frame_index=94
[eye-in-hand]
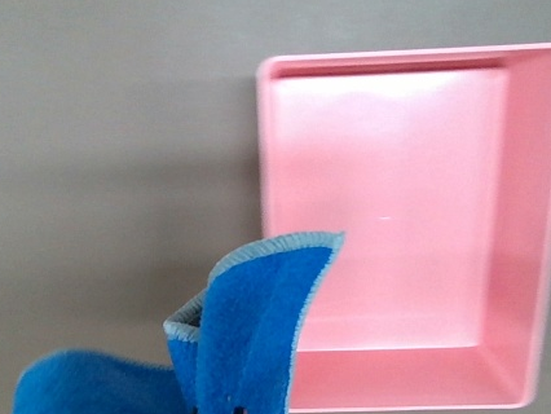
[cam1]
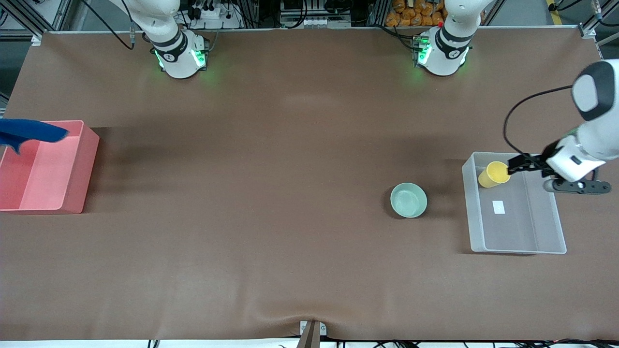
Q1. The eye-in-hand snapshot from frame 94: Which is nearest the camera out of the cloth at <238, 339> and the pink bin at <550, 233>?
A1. The cloth

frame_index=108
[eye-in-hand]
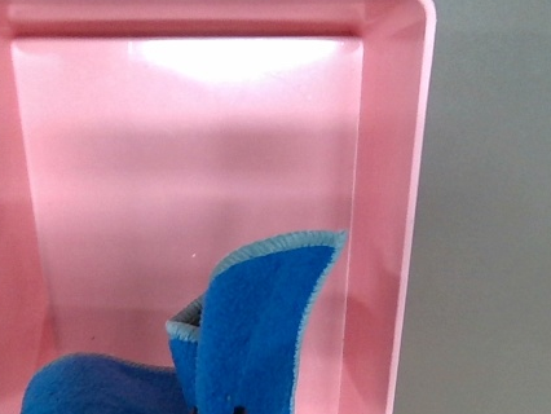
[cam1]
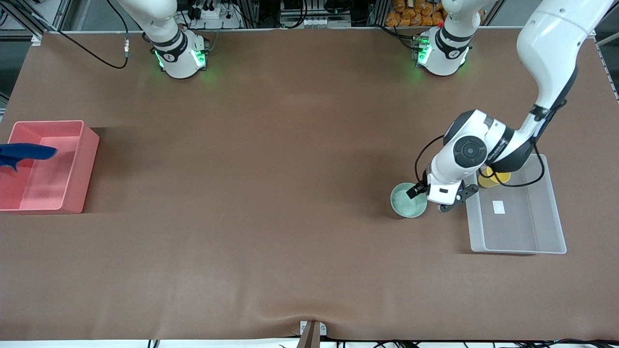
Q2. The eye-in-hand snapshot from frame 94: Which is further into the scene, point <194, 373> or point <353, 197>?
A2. Point <353, 197>

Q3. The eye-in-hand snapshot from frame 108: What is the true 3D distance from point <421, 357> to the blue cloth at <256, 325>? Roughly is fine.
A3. 11 inches

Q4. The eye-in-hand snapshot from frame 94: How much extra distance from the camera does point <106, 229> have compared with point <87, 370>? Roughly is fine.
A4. 14 inches

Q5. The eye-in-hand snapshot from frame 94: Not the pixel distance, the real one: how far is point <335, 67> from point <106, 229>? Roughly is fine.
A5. 11 inches

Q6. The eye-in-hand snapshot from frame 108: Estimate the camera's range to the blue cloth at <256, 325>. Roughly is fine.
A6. 6 inches

